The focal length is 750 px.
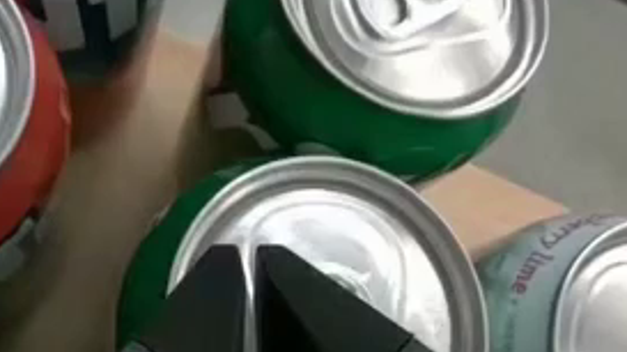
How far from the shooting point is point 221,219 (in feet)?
0.39

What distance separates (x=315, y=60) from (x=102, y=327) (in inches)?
5.00

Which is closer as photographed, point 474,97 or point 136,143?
point 474,97

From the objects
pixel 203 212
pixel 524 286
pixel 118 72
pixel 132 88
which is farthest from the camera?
pixel 132 88

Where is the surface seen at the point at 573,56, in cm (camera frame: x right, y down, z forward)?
(51.9, -24.6, 162.0)

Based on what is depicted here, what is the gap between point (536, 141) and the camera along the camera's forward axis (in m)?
1.53

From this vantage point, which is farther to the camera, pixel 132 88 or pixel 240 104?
pixel 132 88

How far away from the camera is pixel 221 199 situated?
12.2cm

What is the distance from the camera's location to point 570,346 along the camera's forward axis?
0.14 m

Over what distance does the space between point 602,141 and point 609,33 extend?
10.04 inches

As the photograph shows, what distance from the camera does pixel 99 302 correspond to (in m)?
0.23

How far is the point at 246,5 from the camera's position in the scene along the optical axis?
0.15 metres

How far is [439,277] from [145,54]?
115 mm

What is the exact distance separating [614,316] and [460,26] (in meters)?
0.06

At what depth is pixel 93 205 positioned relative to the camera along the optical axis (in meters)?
0.23

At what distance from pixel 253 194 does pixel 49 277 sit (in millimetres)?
126

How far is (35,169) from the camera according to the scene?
124 millimetres

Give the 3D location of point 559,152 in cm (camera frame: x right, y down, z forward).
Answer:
(46.4, -4.6, 153.4)

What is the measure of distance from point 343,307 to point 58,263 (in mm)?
162

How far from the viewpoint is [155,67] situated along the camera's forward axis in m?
0.25

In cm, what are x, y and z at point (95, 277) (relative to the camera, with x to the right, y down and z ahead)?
(-6.8, 3.2, 22.6)

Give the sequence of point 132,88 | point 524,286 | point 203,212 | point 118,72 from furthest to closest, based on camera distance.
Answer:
1. point 132,88
2. point 118,72
3. point 524,286
4. point 203,212

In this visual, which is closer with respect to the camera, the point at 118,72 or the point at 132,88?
the point at 118,72
